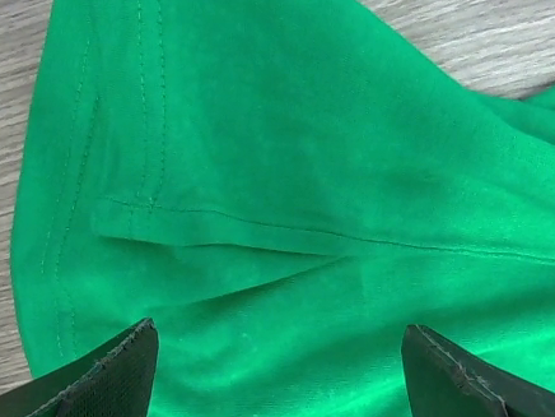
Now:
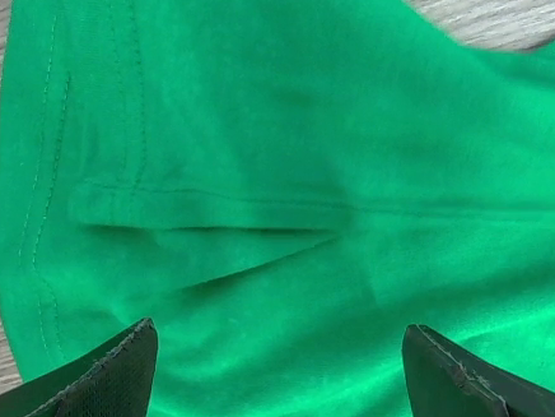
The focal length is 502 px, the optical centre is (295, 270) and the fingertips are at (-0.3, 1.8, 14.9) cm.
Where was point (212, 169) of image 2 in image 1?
[227, 192]
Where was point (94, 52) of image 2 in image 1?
[123, 75]
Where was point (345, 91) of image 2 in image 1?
[355, 127]
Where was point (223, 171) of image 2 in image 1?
[237, 195]
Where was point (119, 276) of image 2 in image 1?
[137, 287]
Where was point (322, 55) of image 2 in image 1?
[336, 91]
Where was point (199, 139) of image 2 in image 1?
[216, 163]
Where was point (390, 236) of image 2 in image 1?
[396, 261]
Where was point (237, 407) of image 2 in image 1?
out of view
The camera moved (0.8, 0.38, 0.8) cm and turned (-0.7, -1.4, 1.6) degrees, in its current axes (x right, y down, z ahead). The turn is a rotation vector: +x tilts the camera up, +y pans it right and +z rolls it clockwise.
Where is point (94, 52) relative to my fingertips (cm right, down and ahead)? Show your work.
Match in image 1: (123, 75)
Lens distortion: small
With the camera's turn undone = (123, 75) rotated by (0.7, 1.4, -1.6) degrees = (130, 74)
Shift in x = 130 - 94 = 36 px
Pixels from centre = 130 - 295 = -165 px
Depth = (focal length * move right - pixels from centre * move ahead) / shift = (502 * 0.8 - (-165) * 0.8) / 36 = (401.6 - (-132)) / 36 = 533.6 / 36 = 14.8 cm
Right of the camera = (x - centre x) * depth / focal length = (94 - 295) * 14.8 / 502 = -5.9 cm
Down from the camera = (y - centre y) * depth / focal length = (52 - 270) * 14.8 / 502 = -6.4 cm
Offset = (right, down, depth) - fingertips = (-5.9, -6.4, 14.8) - (-0.3, 1.8, 14.9) = (-5.6, -8.2, -0.1) cm
Between the fingers? no
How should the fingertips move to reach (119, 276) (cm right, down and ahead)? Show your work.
Match in image 1: (137, 287)
Lens distortion: small
With the camera's turn undone = (137, 287) rotated by (0.7, 1.4, -1.6) degrees = (151, 285)
Shift in x = 151 - 119 = 32 px
Pixels from centre = 151 - 295 = -144 px
Depth = (focal length * move right - pixels from centre * move ahead) / shift = (502 * 0.8 - (-144) * 0.8) / 32 = (401.6 - (-115.2)) / 32 = 516.8 / 32 = 16.1 cm
Right of the camera = (x - centre x) * depth / focal length = (119 - 295) * 16.1 / 502 = -5.6 cm
Down from the camera = (y - centre y) * depth / focal length = (276 - 270) * 16.1 / 502 = 0.2 cm
Offset = (right, down, depth) - fingertips = (-5.6, 0.2, 16.1) - (-0.3, 1.8, 14.9) = (-5.3, -1.6, 1.2) cm
Between the fingers? no
